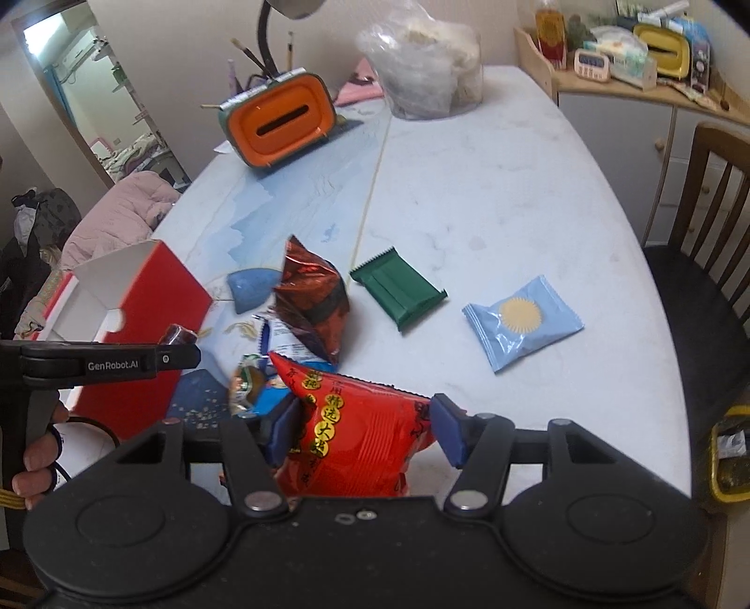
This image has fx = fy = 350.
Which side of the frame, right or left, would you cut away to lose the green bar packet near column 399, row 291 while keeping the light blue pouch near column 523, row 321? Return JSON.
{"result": "left"}
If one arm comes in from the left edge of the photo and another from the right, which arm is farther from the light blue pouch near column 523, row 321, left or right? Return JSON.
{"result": "left"}
